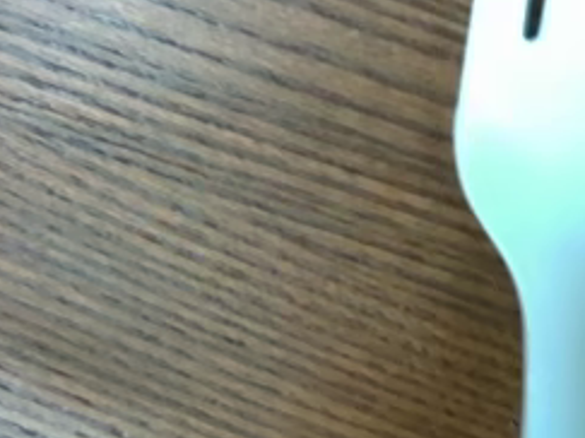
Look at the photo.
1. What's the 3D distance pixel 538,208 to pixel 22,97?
5.7 centimeters
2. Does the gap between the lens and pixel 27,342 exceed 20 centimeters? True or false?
False
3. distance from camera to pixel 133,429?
9.6 centimeters
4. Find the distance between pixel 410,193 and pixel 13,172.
4.4 centimeters
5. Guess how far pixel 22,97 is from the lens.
9.2 centimeters
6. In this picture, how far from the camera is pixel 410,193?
8.7 centimeters
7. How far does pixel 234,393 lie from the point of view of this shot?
9.4 centimeters
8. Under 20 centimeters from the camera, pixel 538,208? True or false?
True
